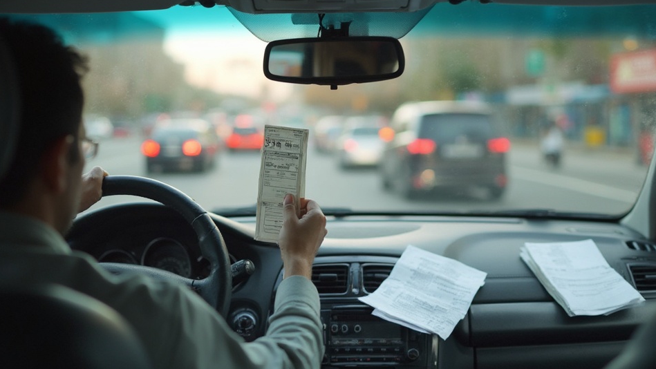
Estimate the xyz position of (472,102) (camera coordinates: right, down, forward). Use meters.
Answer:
(3.09, -1.75, 13.69)

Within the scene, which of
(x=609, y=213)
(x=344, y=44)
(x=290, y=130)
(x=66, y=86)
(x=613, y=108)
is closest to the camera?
(x=66, y=86)

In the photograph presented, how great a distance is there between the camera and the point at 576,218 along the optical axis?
13.8ft

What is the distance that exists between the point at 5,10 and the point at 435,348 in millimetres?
2744

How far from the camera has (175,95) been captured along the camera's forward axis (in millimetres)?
5661

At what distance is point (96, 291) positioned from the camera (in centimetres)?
138

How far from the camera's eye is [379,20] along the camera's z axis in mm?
3059

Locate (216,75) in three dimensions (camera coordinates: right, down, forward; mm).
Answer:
(-1085, -1056, 6238)

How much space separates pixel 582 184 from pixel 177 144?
8.75 meters

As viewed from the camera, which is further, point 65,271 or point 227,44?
point 227,44

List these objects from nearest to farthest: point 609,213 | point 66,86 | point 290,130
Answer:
point 66,86
point 290,130
point 609,213

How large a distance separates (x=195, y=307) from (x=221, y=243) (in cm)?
106

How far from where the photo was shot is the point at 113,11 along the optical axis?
3.44 meters

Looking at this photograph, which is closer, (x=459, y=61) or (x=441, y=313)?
(x=441, y=313)

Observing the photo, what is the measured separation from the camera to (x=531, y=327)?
3.30 m

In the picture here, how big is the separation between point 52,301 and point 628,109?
10.7 metres

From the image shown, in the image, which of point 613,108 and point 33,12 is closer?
point 33,12

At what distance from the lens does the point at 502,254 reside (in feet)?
11.8

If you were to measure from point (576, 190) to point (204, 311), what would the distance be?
449 inches

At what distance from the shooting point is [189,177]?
745 centimetres

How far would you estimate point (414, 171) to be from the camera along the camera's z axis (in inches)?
435

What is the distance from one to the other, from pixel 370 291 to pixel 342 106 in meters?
14.2

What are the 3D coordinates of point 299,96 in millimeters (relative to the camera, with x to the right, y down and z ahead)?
(-492, -1530, 11153)
